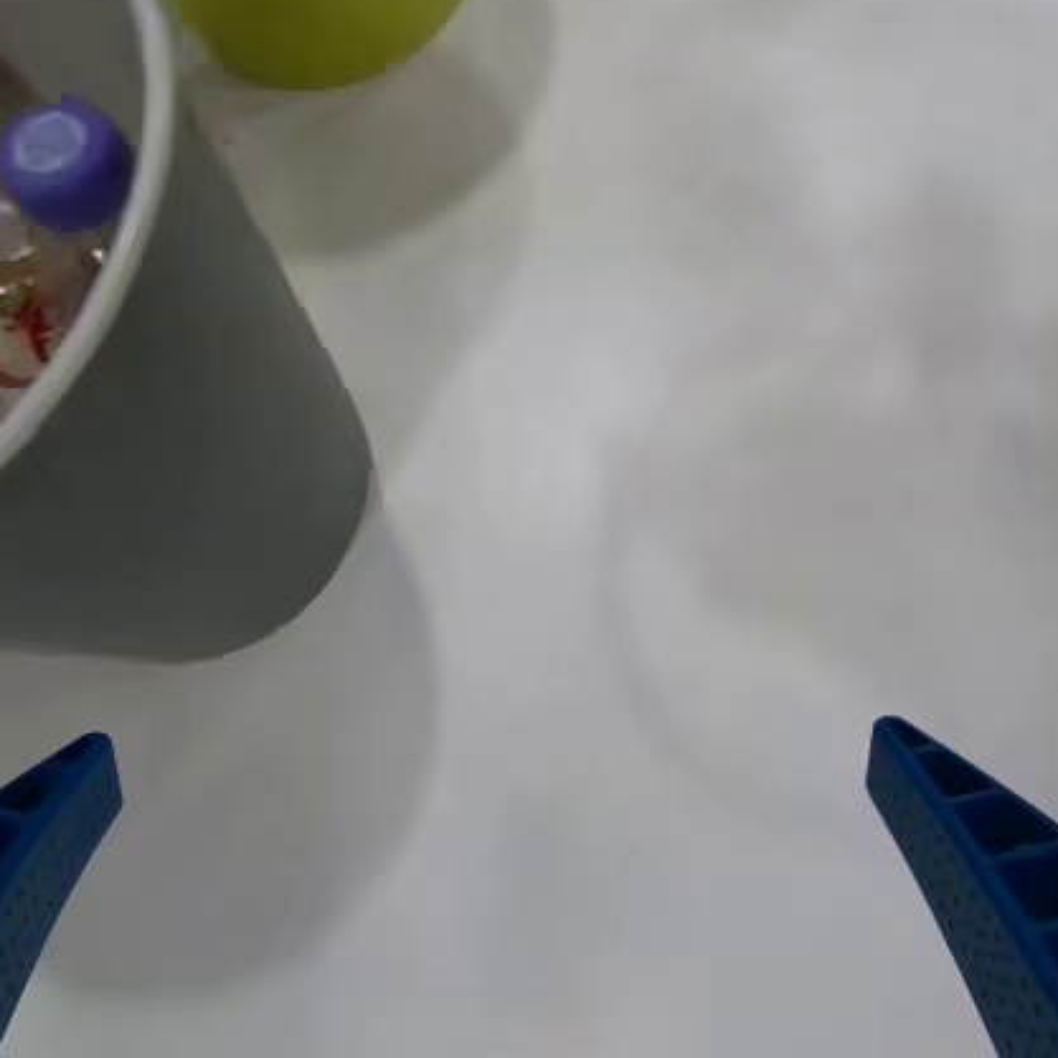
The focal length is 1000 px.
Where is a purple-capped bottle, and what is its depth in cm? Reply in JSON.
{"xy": [69, 161], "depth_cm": 24.4}
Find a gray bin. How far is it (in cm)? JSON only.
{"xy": [181, 473], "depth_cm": 26.0}
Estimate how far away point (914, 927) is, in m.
0.338
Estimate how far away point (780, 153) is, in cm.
44.0
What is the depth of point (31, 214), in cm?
24.9
